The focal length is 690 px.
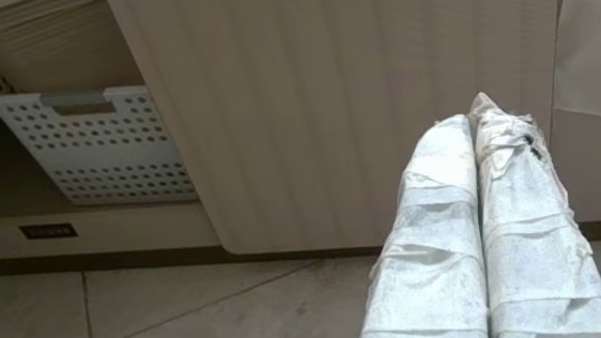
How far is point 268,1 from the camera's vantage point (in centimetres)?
63.6

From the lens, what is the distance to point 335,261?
3.028 ft

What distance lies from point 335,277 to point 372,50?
0.353m

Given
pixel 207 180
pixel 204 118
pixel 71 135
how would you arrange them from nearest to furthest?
pixel 204 118 → pixel 207 180 → pixel 71 135

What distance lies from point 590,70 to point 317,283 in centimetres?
44.5

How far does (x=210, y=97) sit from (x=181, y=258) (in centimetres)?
32.3

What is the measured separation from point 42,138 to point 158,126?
0.151 meters

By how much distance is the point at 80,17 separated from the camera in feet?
2.661

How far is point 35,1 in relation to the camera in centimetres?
79.4

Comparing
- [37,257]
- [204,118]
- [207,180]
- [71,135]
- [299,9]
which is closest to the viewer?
[299,9]

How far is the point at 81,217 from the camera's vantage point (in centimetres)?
93.6

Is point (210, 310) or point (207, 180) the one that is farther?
point (210, 310)

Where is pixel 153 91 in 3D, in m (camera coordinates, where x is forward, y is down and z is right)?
(0.730, -0.079, -0.144)

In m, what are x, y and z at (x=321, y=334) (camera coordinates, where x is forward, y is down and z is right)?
(0.852, 0.203, 0.028)

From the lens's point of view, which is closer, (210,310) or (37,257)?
(210,310)

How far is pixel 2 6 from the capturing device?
2.606ft

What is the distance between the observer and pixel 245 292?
0.922 metres

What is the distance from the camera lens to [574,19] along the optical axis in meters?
0.610

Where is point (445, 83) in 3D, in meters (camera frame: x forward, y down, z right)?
(0.677, -0.086, 0.146)

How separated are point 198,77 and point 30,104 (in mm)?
262

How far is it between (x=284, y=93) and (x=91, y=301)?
0.447m

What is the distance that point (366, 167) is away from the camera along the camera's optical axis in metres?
0.774

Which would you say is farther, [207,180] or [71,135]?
[71,135]
